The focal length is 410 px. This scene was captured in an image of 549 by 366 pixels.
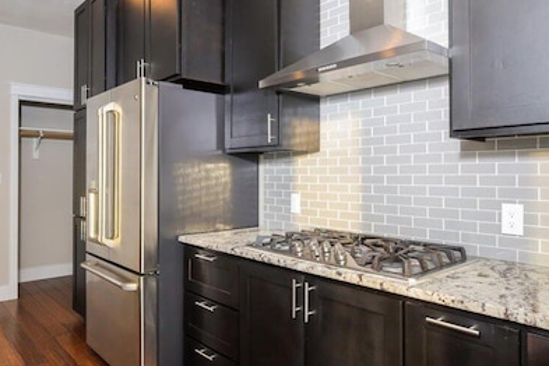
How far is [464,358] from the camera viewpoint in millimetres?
1264

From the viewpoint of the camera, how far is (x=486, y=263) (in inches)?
68.4

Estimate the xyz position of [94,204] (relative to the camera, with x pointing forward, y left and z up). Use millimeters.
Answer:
(2749, 1224, -142)

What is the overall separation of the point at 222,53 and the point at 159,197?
3.33ft

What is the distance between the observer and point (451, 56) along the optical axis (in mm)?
1642

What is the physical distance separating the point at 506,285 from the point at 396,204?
2.70ft

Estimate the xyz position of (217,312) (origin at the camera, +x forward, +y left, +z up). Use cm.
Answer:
(223, 31, -69)

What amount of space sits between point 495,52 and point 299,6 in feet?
4.08

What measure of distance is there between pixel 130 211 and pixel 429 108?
1748 mm

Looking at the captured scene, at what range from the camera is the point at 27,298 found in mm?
4327

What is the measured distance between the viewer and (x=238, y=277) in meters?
2.09

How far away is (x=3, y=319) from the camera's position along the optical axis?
368 centimetres

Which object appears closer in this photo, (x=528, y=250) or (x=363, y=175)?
(x=528, y=250)

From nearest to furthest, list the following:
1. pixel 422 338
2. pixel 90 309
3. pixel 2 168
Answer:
pixel 422 338 < pixel 90 309 < pixel 2 168

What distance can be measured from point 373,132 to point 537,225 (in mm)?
892

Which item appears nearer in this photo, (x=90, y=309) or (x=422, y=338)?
(x=422, y=338)

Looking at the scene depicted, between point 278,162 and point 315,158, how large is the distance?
12.7 inches

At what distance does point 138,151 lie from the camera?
7.69 feet

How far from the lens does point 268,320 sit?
1.92 metres

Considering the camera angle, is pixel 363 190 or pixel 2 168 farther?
pixel 2 168

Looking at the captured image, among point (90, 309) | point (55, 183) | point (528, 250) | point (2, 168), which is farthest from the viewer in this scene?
point (55, 183)

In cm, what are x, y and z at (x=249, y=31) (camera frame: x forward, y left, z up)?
(246, 16, 93)

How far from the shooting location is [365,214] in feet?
7.64
